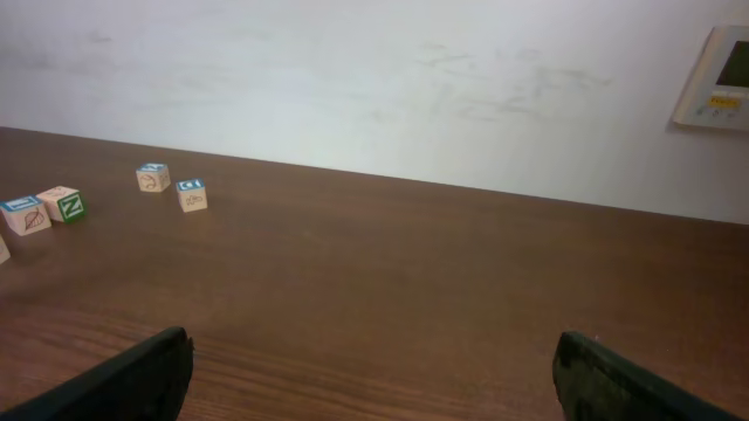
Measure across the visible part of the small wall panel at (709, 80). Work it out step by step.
Physical span ≈ 12.4 cm
Edges: (709, 33), (709, 128)
Span in the image = 128 - 33 = 95 px
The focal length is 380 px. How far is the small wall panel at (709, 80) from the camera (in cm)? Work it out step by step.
Depth = focal length × physical span / span in the image = 380 × 12.4 / 95 = 49.6 cm
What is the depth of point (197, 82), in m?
0.615
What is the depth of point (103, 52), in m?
0.615
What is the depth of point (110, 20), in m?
0.590
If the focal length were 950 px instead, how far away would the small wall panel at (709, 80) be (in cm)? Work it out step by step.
Depth = focal length × physical span / span in the image = 950 × 12.4 / 95 = 124.0 cm
